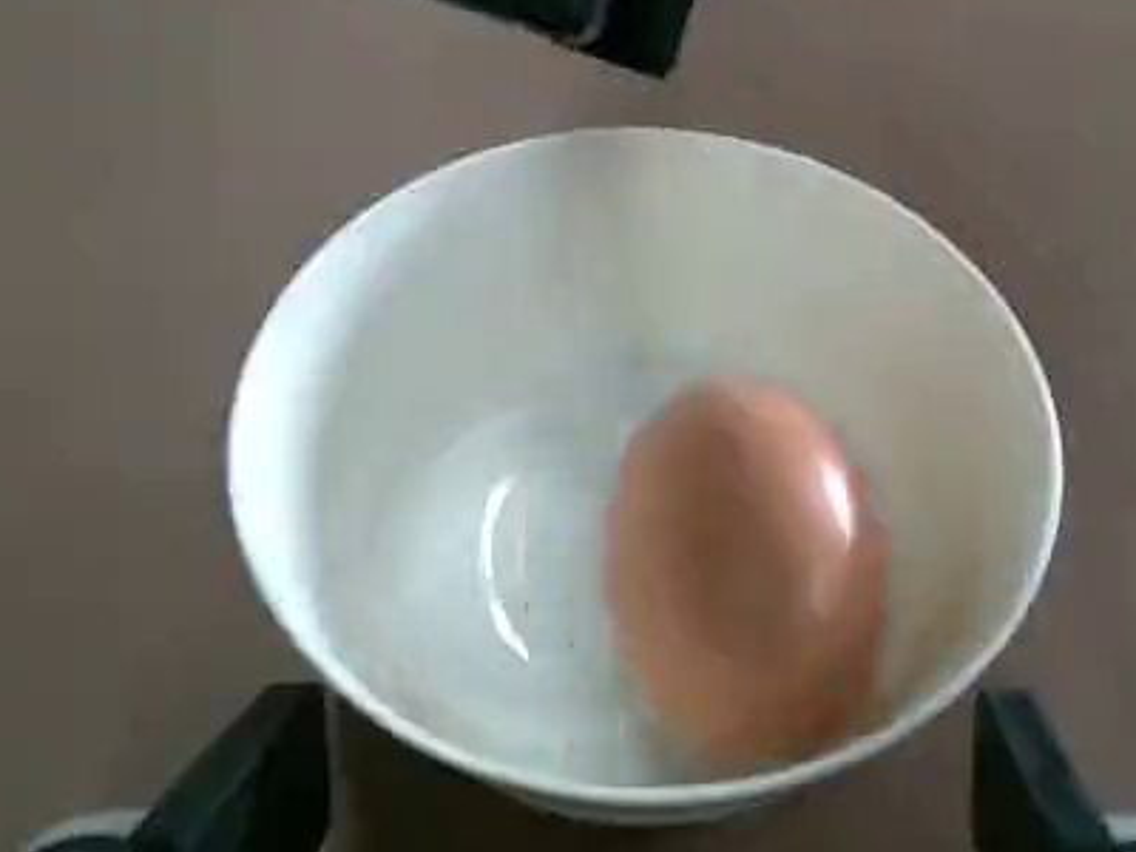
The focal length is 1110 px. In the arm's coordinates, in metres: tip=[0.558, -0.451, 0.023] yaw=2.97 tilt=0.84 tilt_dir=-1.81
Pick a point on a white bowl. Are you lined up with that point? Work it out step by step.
White bowl: at (413, 472)
Where the gripper would land if lowered vertically: (655, 724)
Gap right in the picture ≈ -0.041 m
Gap up in the picture ≈ 0.035 m
Picture right, in the arm's axes = (cos(yaw), sin(yaw)) = (cos(2.97), sin(2.97)) = (-0.985, 0.171)
Picture up, in the arm's axes = (-sin(yaw), cos(yaw)) = (-0.171, -0.985)
Move = gap right × picture right + gap up × picture up = -0.041 × (-0.985, 0.171) + 0.035 × (-0.171, -0.985) = (0.034, -0.041) m
New position = tip + move = (0.558, -0.451) + (0.034, -0.041) = (0.592, -0.492) m
Length of the move = √(0.034² + (-0.041)²) = 0.053 m
Lined up (within 0.02 m)? 0.053 ≥ 0.02, so no
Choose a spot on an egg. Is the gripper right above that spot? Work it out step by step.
Egg: at (742, 572)
Where the gripper would land if lowered vertically: (655, 724)
Gap right in the picture ≈ 0.012 m
Gap up in the picture ≈ 0.018 m
Picture right, in the arm's axes = (cos(yaw), sin(yaw)) = (cos(2.97), sin(2.97)) = (-0.985, 0.171)
Picture up, in the arm's axes = (-sin(yaw), cos(yaw)) = (-0.171, -0.985)
Move = gap right × picture right + gap up × picture up = 0.012 × (-0.985, 0.171) + 0.018 × (-0.171, -0.985) = (-0.015, -0.016) m
New position = tip + move = (0.558, -0.451) + (-0.015, -0.016) = (0.543, -0.467) m
Length of the move = √((-0.015)² + (-0.016)²) = 0.022 m
Lined up (within 0.02 m)? 0.022 ≥ 0.02, so no
